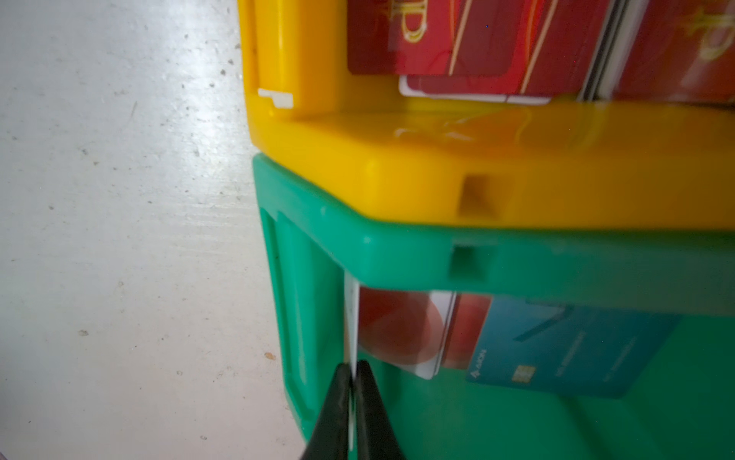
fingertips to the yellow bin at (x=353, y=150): 8.2 cm
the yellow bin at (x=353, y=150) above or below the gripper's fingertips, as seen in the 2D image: above
